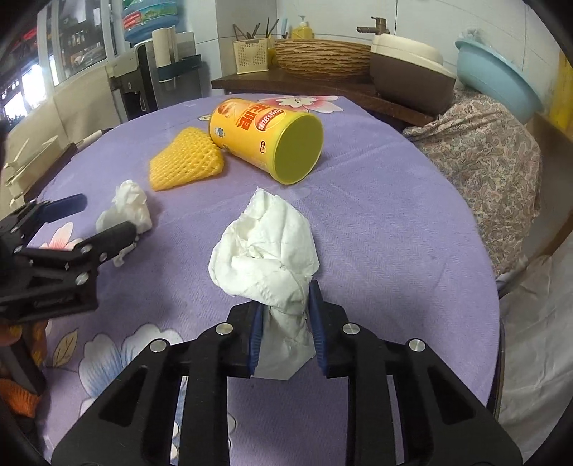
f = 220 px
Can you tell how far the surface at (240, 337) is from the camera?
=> I'd say 7.3 cm.
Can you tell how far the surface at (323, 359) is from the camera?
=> I'd say 6.6 cm.
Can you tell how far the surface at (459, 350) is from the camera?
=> I'd say 9.9 cm.
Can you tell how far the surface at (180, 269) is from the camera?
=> I'd say 15.1 cm.
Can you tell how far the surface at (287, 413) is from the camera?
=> I'd say 9.1 cm.
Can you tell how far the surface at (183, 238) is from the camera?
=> I'd say 16.9 cm.
